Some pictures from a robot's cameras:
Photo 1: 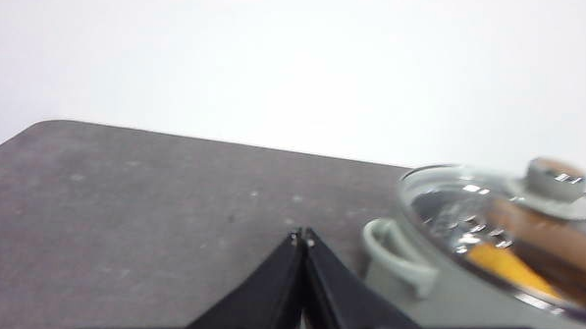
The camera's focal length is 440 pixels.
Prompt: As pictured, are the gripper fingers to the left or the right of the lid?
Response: left

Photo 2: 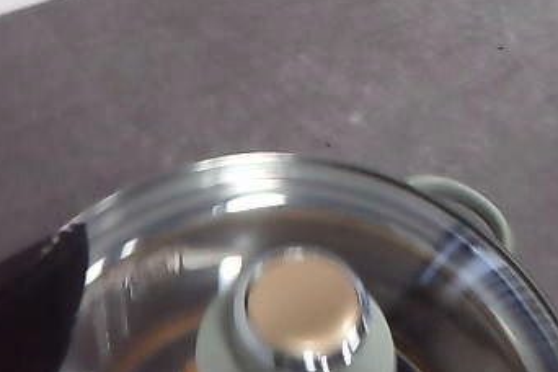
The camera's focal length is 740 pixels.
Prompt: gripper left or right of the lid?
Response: left

